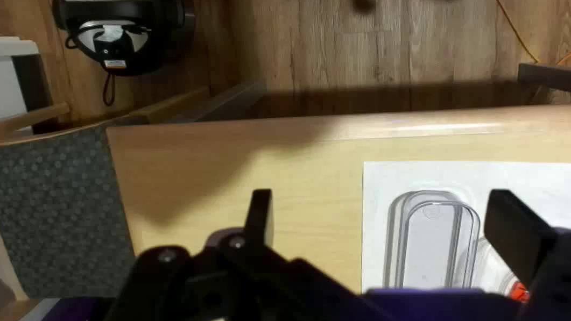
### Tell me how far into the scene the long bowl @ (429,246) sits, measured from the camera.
around 49.4 centimetres

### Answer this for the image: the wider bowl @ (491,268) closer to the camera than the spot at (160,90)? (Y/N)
Y

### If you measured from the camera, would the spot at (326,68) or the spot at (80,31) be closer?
the spot at (80,31)

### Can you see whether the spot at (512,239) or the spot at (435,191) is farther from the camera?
the spot at (435,191)

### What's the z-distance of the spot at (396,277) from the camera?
around 51.3 centimetres

